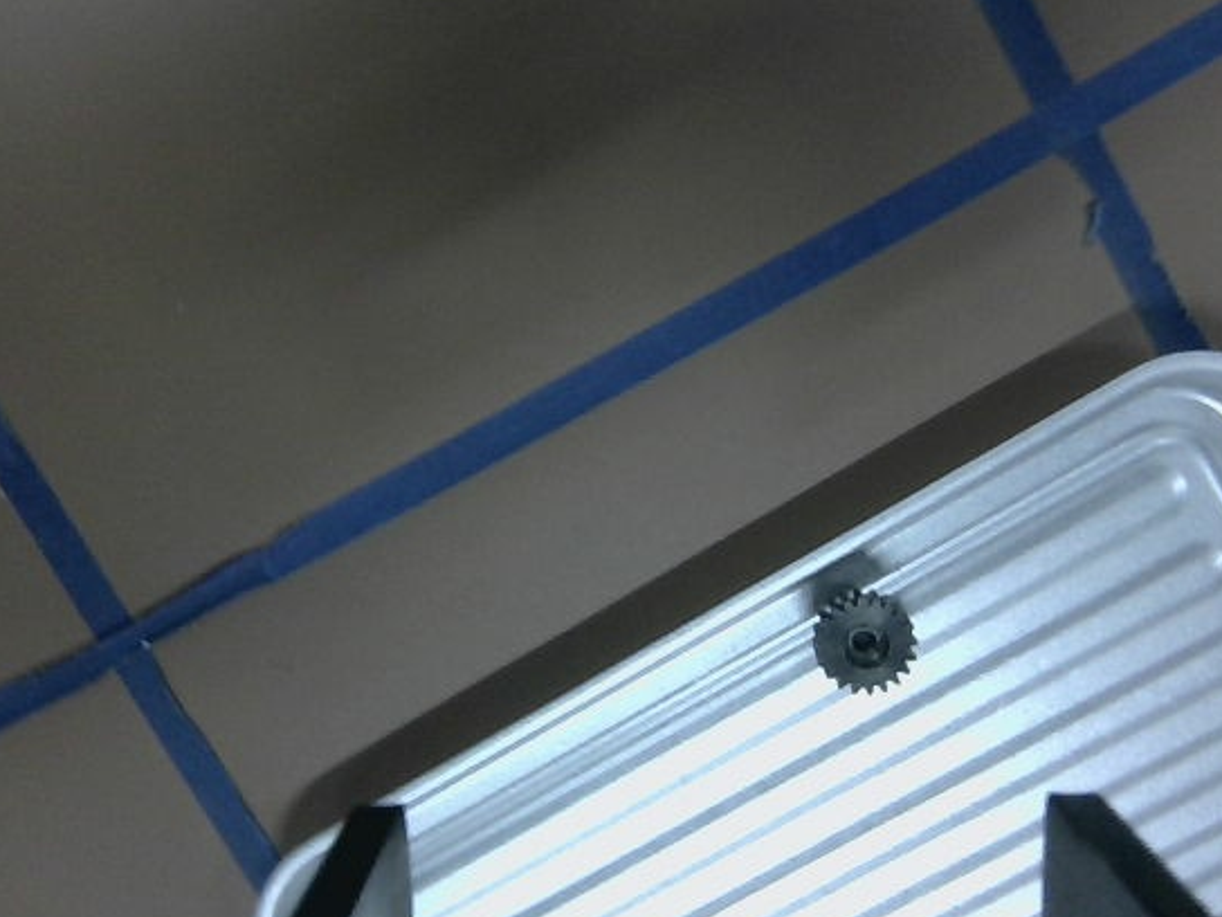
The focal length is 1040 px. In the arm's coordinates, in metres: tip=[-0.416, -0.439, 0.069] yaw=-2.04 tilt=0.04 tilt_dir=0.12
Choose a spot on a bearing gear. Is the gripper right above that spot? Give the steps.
Bearing gear: at (865, 643)
Going straight down, the gripper lands at: (704, 680)
Error right in the image: about 0.034 m
Error up in the image: about 0.010 m
Image right, in the arm's axes = (cos(yaw), sin(yaw)) = (cos(-2.04), sin(-2.04)) = (-0.452, -0.892)
Image up, in the arm's axes = (-sin(yaw), cos(yaw)) = (0.892, -0.452)
Move = error right * image right + error up * image up = 0.034 * (-0.452, -0.892) + 0.010 * (0.892, -0.452) = (-0.006, -0.035) m
Goal = tip + move = (-0.416, -0.439) + (-0.006, -0.035) = (-0.422, -0.474) m
Distance to move = sqrt((-0.006)^2 + (-0.035)^2) = 0.036 m
Lined up (within 0.02 m)? 0.036 >= 0.02, so no
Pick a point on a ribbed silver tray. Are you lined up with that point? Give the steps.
Ribbed silver tray: at (1124, 587)
Going straight down, the gripper lands at: (704, 680)
Error right in the image: about 0.091 m
Error up in the image: about 0.019 m
Image right, in the arm's axes = (cos(yaw), sin(yaw)) = (cos(-2.04), sin(-2.04)) = (-0.452, -0.892)
Image up, in the arm's axes = (-sin(yaw), cos(yaw)) = (0.892, -0.452)
Move = error right * image right + error up * image up = 0.091 * (-0.452, -0.892) + 0.019 * (0.892, -0.452) = (-0.024, -0.090) m
Goal = tip + move = (-0.416, -0.439) + (-0.024, -0.090) = (-0.440, -0.529) m
Distance to move = sqrt((-0.024)^2 + (-0.090)^2) = 0.093 m
Lined up (within 0.02 m)? 0.093 >= 0.02, so no
